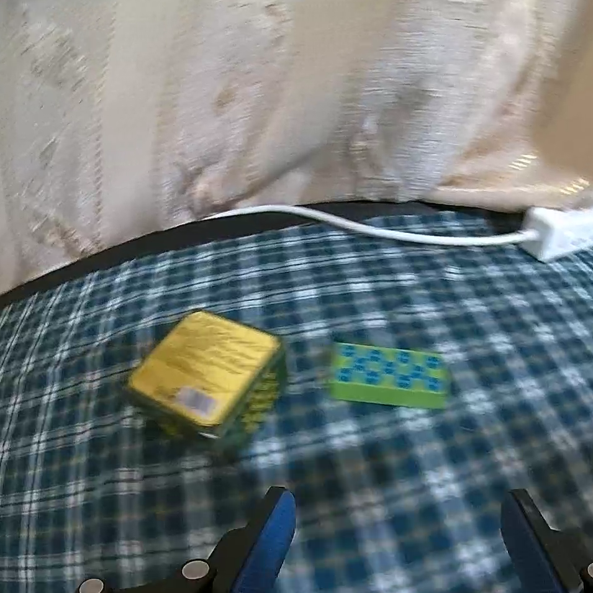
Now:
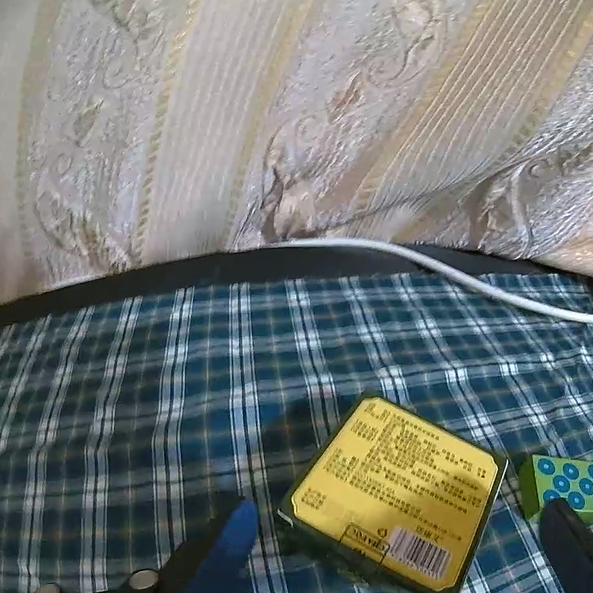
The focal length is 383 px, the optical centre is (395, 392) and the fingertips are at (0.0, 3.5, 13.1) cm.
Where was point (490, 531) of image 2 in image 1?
[293, 404]
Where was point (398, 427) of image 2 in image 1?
[207, 326]
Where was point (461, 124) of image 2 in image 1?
[307, 98]
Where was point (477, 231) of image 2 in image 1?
[356, 182]
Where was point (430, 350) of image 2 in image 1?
[293, 279]
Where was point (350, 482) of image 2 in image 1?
[165, 362]
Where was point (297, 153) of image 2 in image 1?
[196, 148]
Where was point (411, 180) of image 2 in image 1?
[281, 150]
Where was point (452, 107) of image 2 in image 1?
[301, 85]
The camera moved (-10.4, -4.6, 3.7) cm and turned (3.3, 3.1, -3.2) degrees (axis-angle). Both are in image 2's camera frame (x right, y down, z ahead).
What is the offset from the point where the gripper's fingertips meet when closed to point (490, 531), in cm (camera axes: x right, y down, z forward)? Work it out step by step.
In image 1: (293, 404)
Lens distortion: small
With the camera's turn undone = (293, 404) rotated by (-3.3, -3.1, 3.2) degrees = (269, 420)
Parallax in x = 269 - 490 = -221 px
Pixels from centre = 269 - 395 = -126 px
Depth = (focal length * move right - pixels from centre * move ahead) / parallax = (383 * (-10.4) - (-126) * 3.7) / (-221) = (-3983.2 - (-466.2)) / (-221) = -3517 / (-221) = 15.9 cm
Right of the camera: about 4.2 cm
Down from the camera: about 6.2 cm
From the fingertips = (right, down, depth) - fingertips = (4.2, 6.2, 15.9) - (0.0, 3.5, 13.1) = (4.2, 2.7, 2.8) cm
Between the fingers? no
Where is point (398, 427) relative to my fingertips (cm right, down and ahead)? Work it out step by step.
In image 1: (207, 326)
Lens distortion: too large to triangulate
Estimated depth: about 14.3 cm
Right of the camera = (x - centre x) * depth / focal length = (398 - 395) * 14.3 / 383 = 0.1 cm
Down from the camera = (y - centre y) * depth / focal length = (427 - 392) * 14.3 / 383 = 1.3 cm
From the fingertips = (right, down, depth) - fingertips = (0.1, 1.3, 14.3) - (0.0, 3.5, 13.1) = (0.1, -2.2, 1.2) cm
Between the fingers? no
